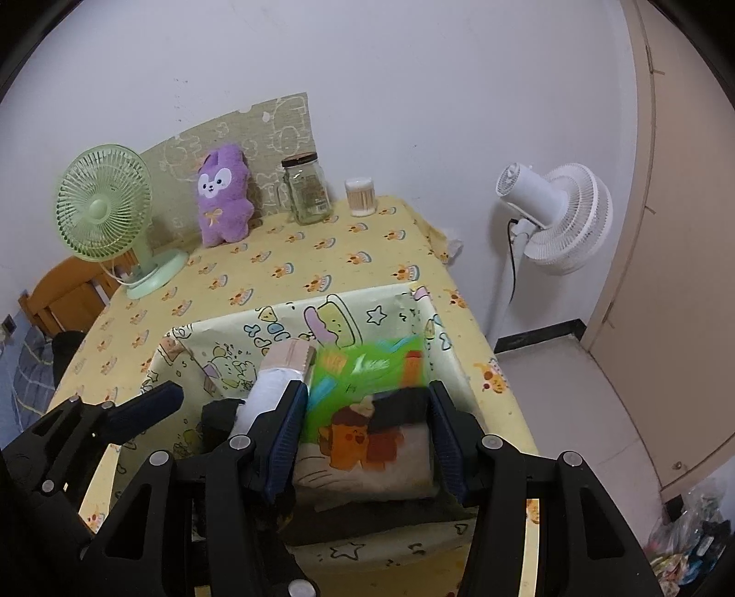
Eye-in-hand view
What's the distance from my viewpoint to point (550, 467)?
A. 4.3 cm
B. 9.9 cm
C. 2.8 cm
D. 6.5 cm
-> D. 6.5 cm
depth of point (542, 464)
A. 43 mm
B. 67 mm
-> B. 67 mm
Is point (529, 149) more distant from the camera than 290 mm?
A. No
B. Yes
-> B. Yes
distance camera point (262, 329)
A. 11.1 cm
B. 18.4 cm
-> B. 18.4 cm
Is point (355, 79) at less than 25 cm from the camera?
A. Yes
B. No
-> B. No
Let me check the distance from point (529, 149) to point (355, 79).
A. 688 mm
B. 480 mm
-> B. 480 mm
